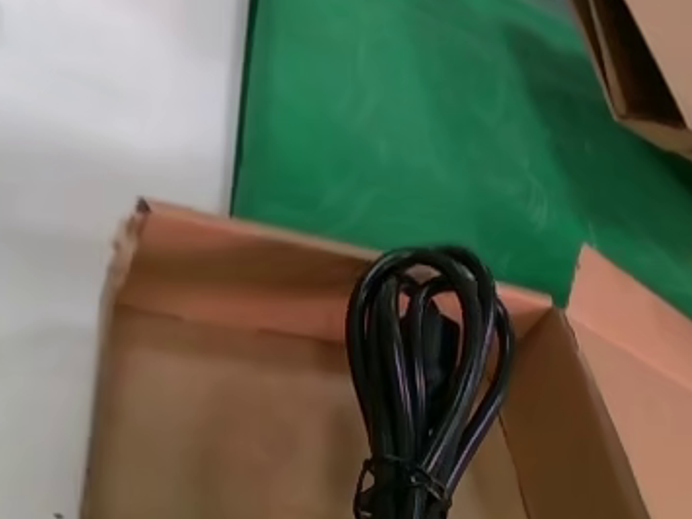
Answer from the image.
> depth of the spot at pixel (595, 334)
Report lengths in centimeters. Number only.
32.9
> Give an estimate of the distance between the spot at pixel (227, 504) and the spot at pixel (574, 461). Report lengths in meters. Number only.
0.135
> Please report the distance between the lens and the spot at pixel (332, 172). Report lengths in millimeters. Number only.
402
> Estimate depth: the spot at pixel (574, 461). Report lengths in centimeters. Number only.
29.3
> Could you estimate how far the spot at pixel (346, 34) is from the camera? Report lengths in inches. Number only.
20.0
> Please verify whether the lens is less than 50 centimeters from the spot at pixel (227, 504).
yes
